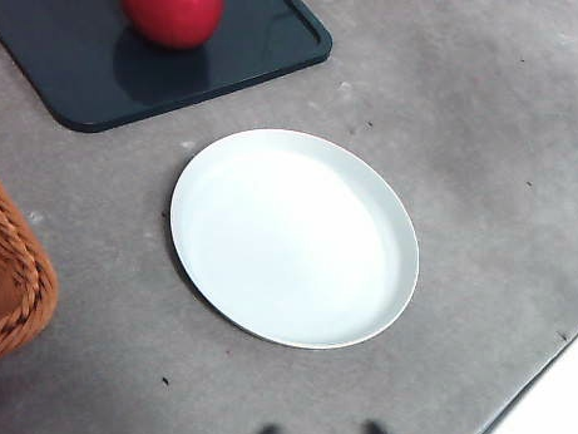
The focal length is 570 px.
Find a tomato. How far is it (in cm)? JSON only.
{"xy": [173, 19], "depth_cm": 43.3}
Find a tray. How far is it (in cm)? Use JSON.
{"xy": [77, 64], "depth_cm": 42.8}
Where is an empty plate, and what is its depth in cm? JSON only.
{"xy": [295, 237], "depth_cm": 42.6}
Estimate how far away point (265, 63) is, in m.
0.498
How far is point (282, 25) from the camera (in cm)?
53.0
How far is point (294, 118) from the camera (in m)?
0.487
